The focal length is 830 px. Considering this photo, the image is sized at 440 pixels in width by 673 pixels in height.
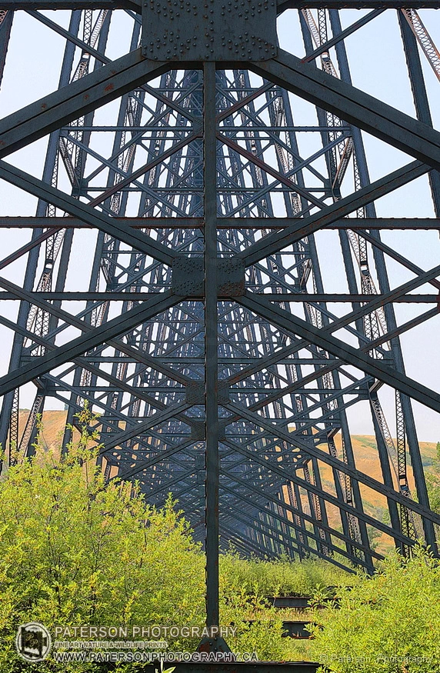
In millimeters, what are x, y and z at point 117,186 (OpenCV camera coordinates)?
(-1474, -2153, 11961)

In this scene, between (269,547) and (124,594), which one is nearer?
(124,594)

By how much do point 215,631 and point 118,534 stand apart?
1.11 meters

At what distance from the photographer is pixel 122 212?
17.9 metres

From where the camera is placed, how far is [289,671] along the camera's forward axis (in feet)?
19.6

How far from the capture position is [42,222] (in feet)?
35.5

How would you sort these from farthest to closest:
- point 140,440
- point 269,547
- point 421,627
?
1. point 269,547
2. point 140,440
3. point 421,627

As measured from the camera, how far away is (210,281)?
21.5 ft

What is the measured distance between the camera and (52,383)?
15477 mm

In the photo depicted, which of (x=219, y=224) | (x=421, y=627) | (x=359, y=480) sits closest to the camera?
(x=421, y=627)

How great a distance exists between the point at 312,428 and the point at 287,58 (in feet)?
64.0

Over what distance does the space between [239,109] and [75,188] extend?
3.11m

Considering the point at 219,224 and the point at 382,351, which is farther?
the point at 382,351

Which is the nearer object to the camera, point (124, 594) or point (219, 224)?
point (124, 594)

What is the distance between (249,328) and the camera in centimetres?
2992

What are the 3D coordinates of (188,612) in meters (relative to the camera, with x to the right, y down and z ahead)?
(-0.24, 2.15, 6.48)

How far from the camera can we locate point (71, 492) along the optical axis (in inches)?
259

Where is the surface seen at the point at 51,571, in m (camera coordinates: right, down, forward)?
(-1.22, 1.70, 6.05)

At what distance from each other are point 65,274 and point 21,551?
919 cm

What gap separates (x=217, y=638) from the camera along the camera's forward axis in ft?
19.9

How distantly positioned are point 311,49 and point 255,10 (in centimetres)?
947

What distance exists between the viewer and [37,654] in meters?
5.41

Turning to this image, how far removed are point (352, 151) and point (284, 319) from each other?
23.9 ft
